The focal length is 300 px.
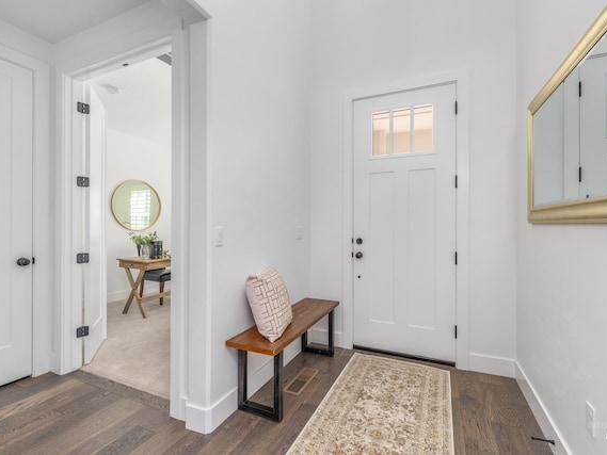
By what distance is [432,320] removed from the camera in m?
2.53

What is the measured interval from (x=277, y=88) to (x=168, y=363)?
2510 millimetres

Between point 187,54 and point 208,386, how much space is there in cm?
195

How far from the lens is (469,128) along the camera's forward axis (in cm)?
238

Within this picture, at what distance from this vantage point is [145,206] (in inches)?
199

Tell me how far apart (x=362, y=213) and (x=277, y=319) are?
4.44 feet

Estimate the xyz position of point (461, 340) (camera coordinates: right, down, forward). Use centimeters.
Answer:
(131, 94, 241)

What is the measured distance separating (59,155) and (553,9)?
3487 mm

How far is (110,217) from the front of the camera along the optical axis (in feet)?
15.0

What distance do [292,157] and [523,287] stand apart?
208 cm

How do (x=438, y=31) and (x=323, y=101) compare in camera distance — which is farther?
(x=323, y=101)

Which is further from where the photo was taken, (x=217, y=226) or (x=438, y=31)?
(x=438, y=31)

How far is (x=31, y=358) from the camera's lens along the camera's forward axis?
238 cm

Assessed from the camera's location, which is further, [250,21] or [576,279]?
[250,21]

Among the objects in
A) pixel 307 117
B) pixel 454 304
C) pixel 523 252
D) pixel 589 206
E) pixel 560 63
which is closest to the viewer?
pixel 589 206

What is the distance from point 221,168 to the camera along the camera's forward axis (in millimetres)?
1823

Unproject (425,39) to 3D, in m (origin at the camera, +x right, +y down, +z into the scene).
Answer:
(1.07, -1.64, 2.56)

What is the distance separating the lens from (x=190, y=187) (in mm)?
1772

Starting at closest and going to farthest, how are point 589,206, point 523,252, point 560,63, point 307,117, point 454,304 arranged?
point 589,206 < point 560,63 < point 523,252 < point 454,304 < point 307,117

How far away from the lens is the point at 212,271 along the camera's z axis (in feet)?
5.73

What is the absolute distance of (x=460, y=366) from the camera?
2.39 m

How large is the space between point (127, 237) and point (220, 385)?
3912mm

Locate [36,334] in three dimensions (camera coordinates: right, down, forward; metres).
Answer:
(-2.11, 0.85, 2.41)
